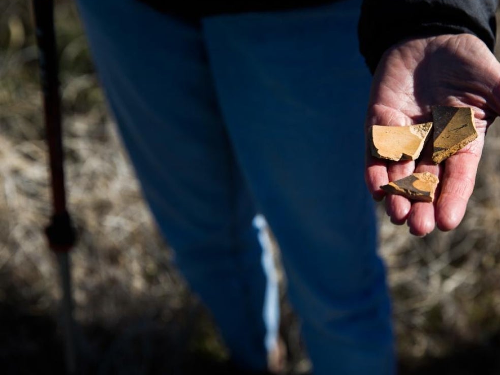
How far is the pottery shard at pixel (399,141) from me, looking through this camera, in cm? Digits only. 80.3
